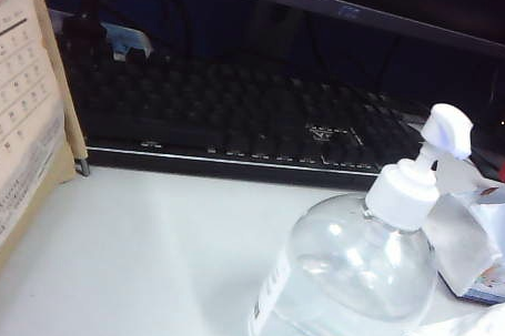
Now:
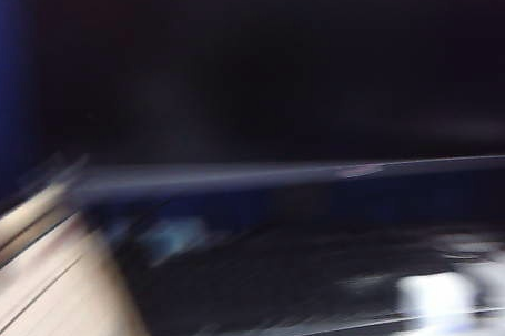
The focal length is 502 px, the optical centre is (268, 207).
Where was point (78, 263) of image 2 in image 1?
[22, 26]
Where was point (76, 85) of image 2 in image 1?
out of view
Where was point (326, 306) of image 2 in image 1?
[279, 147]
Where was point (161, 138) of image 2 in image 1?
out of view
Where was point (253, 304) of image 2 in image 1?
[205, 129]
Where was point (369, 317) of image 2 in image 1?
[317, 166]
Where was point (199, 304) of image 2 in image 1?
[147, 116]
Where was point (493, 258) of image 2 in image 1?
hidden
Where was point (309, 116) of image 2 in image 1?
out of view
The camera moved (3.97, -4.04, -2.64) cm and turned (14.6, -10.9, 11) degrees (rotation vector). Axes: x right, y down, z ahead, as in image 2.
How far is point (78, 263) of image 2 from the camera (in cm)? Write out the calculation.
Same point in image 1: (22, 26)
Lens distortion: small
Corrected for the turn = (22, 26) rotated by (-14.6, 10.9, -11) degrees = (125, 204)
Disparity in y = 204 - 263 = -59 px
Pixels from centre = 204 - 207 = -3 px
Depth = (focal length * move down - pixels from centre * move ahead) / disparity = (502 * (-4.04) - (-3) * (-2.64)) / (-59) = (-2028.08 - 7.92) / (-59) = -2036 / (-59) = 34.5 cm
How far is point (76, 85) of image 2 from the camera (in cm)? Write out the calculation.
Same point in image 1: out of view, so can't triangulate
Estimated depth: about 38.9 cm
